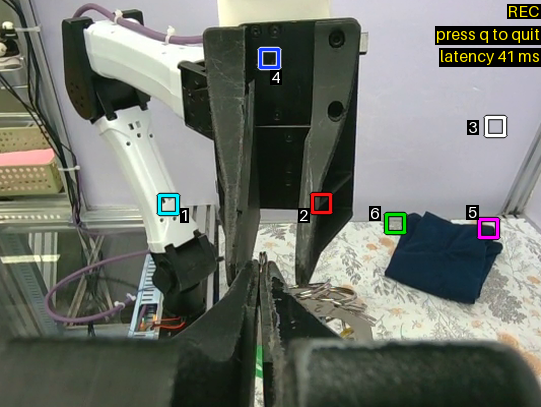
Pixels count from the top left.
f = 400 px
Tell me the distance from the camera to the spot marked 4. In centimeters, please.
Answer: ~20.0 cm
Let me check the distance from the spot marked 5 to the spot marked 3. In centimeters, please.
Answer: ~23.5 cm
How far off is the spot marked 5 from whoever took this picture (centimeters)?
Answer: ~79.0 cm
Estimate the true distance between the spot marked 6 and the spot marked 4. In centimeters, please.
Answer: ~74.6 cm
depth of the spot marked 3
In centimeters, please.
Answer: ~86.7 cm
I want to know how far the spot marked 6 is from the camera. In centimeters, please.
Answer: ~88.3 cm
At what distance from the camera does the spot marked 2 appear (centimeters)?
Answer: ~19.1 cm
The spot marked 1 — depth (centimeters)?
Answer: ~54.3 cm
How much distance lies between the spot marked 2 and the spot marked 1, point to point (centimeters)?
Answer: ~38.8 cm
